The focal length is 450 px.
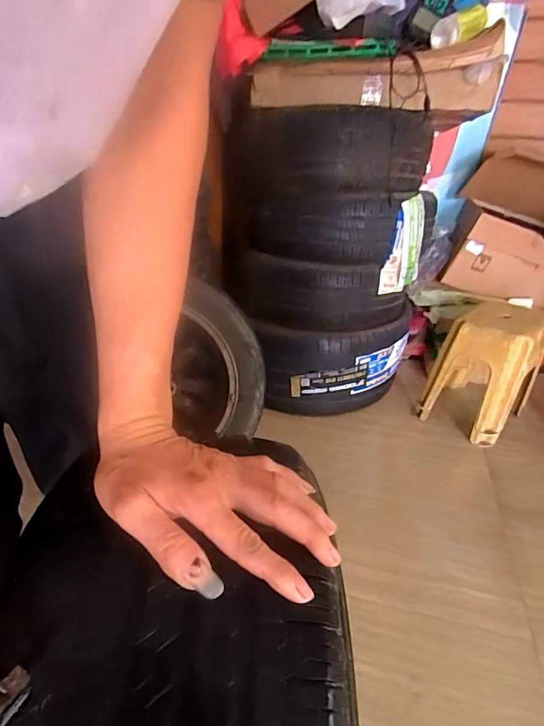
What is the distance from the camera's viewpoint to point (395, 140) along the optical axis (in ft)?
4.189

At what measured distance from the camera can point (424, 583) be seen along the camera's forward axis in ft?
3.309

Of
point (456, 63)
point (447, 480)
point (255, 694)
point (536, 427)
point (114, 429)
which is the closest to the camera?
point (255, 694)

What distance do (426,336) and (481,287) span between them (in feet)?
0.852

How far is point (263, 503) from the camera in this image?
0.904ft

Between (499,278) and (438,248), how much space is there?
9.19 inches

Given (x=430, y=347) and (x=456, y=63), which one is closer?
(x=456, y=63)

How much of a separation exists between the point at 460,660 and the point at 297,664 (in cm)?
85.6

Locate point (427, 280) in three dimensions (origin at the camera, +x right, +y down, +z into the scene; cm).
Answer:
(53.8, -25.9, 177.6)

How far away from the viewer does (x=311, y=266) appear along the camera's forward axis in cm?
134.7

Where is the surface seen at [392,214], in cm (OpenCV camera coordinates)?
(30.6, -36.8, 134.3)

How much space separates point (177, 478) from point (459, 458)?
4.579 ft

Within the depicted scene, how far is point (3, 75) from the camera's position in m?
0.177

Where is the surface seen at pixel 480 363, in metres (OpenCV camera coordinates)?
(0.608, 0.033, 1.449)

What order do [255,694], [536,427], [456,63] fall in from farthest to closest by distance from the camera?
1. [536,427]
2. [456,63]
3. [255,694]

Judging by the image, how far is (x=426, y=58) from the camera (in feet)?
4.067

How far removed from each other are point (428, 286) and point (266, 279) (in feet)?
2.334

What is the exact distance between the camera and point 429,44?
4.154ft

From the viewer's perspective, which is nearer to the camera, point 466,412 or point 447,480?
point 447,480

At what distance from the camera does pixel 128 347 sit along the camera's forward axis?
300 millimetres

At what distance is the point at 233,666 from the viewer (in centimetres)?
20.8

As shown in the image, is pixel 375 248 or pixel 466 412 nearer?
pixel 375 248

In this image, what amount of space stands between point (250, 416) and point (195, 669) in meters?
0.922
